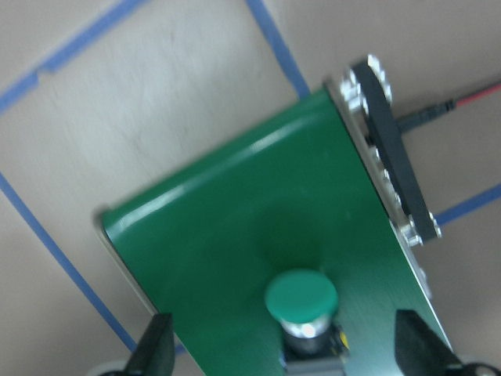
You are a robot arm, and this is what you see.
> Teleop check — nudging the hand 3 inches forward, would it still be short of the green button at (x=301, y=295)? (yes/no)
No.
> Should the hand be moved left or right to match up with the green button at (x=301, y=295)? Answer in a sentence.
From the hand's current position, the green button at (x=301, y=295) is to the right.
